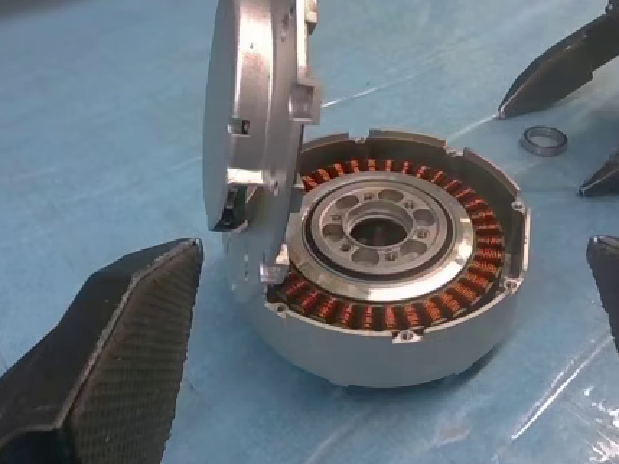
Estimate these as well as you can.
### Tell me if the spot at x=110, y=136 is farther away than the spot at x=494, y=322.
yes

### For this image, determine the depth of the housing located at x=388, y=255. Reply in plain English.
About 17.6 cm.

### Could you check which is nearer to the camera, the spot at x=485, y=92 or the spot at x=149, y=19? Reply in plain English.
Pretty sure it's the spot at x=485, y=92.

### If you measured straight from the spot at x=445, y=136 to the housing located at x=388, y=255 with a ruler, what would you get? Reply in plain English.
Estimated: 11.7 cm.

### Please determine how far apart the spot at x=110, y=136 and the spot at x=494, y=322 are. Reply in plain English.
Approximately 21.3 cm.

